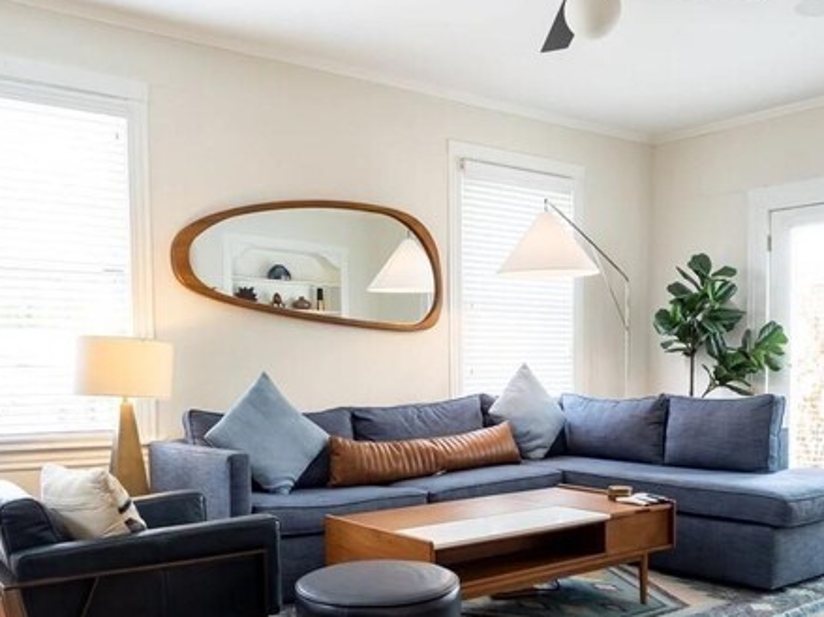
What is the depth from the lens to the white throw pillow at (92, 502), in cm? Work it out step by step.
Edges: (39, 501), (134, 501)
True size across the view ≈ 25.8 cm
Apparent size = 134 − 39 = 95 px
Focal length ≈ 810 px
Depth = focal length × true size / apparent size = 810 × 25.8 / 95 = 220.0 cm
